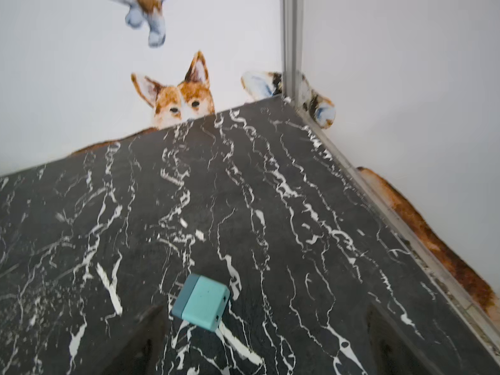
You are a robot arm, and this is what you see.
Sideways distance, fingertips to the teal plug (millimetres)? Number only. Positive means left. Answer: +69
The teal plug: still ahead of the fingertips after they advance 200 millimetres in the direction they face? Write 1 for yes and 0 for no. Answer: 0
